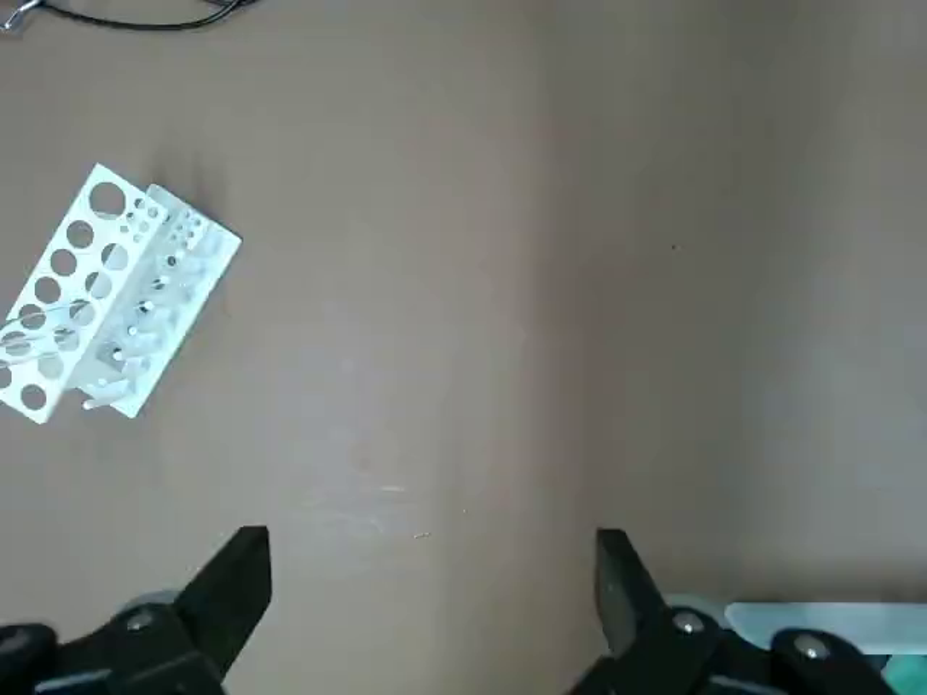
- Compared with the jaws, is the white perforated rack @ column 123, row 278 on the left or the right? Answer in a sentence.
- Relative to the end effector, the white perforated rack @ column 123, row 278 falls on the left.
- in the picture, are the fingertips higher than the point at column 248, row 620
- Yes.
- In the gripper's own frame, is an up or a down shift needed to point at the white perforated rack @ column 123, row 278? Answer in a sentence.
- To aim directly at the white perforated rack @ column 123, row 278, the end effector must shift, in its own frame, up.
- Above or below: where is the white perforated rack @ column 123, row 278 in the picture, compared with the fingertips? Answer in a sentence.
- In the picture, the white perforated rack @ column 123, row 278 is above the fingertips.
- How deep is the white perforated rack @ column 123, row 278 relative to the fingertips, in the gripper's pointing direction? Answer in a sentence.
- Measured along the approach axis, the fingertips are short of the white perforated rack @ column 123, row 278 by 0.318 meters.
